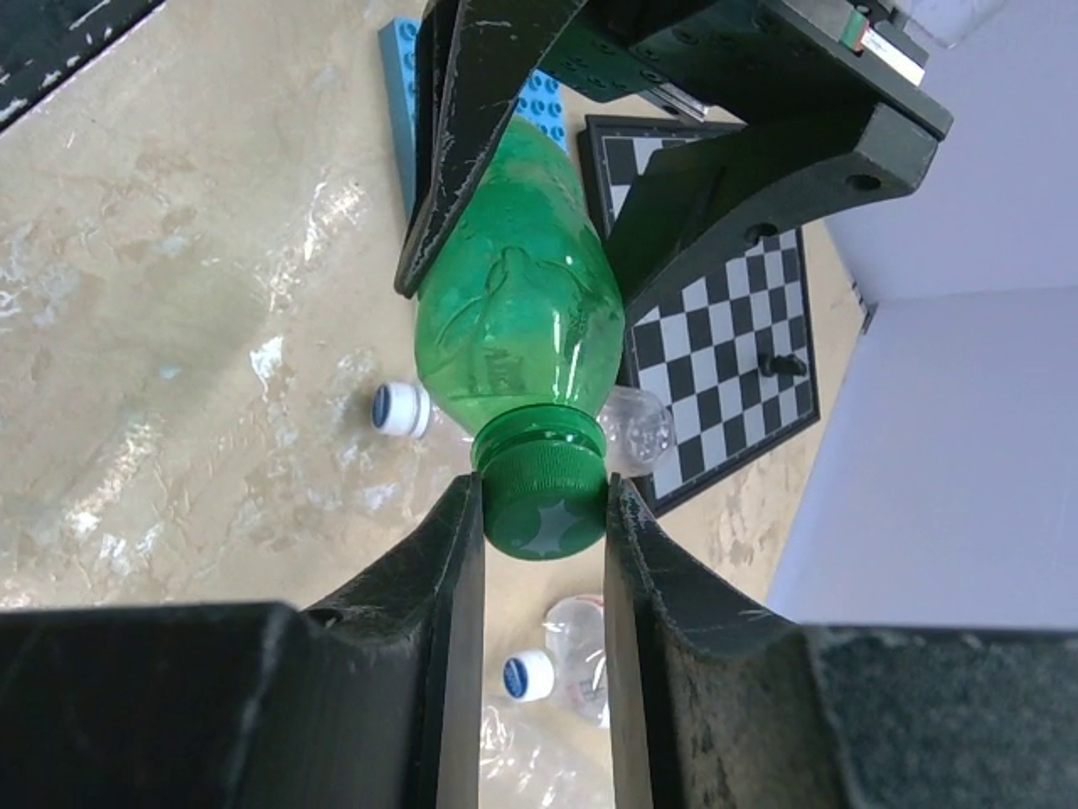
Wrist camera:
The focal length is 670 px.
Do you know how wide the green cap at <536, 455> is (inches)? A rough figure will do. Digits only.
1
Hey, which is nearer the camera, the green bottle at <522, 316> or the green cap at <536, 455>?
green cap
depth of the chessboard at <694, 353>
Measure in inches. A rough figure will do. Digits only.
23
